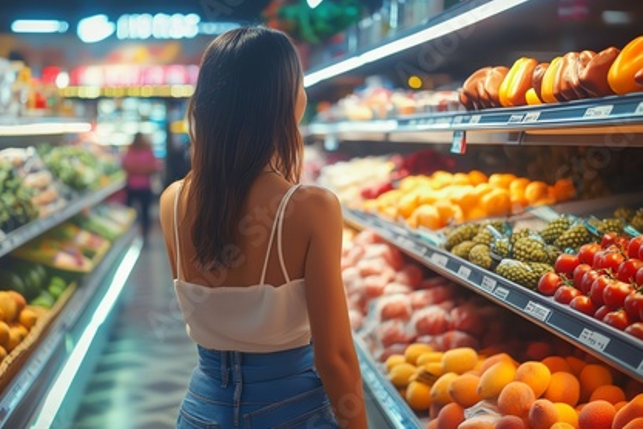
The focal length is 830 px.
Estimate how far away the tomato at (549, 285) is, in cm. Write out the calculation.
Opposite edges: (557, 273), (541, 293)
Physical size ≈ 7.0 cm
Size in the image = √((557 - 541)² + (293 - 273)²) = 26 px
Distance = focal length × physical size / size in the image = 830 × 7.0 / 26 = 223.5 cm
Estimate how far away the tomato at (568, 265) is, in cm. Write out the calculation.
Opposite edges: (576, 255), (565, 276)
Physical size ≈ 6.6 cm
Size in the image = √((576 - 565)² + (276 - 255)²) = 24 px
Distance = focal length × physical size / size in the image = 830 × 6.6 / 24 = 228.2 cm
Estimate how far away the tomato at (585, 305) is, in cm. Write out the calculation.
Opposite edges: (572, 298), (596, 310)
Physical size ≈ 6.6 cm
Size in the image = √((596 - 572)² + (310 - 298)²) = 27 px
Distance = focal length × physical size / size in the image = 830 × 6.6 / 27 = 202.9 cm
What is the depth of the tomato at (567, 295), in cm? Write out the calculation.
Opposite edges: (553, 296), (581, 293)
Physical size ≈ 7.1 cm
Size in the image = √((581 - 553)² + (296 - 293)²) = 28 px
Distance = focal length × physical size / size in the image = 830 × 7.1 / 28 = 210.5 cm
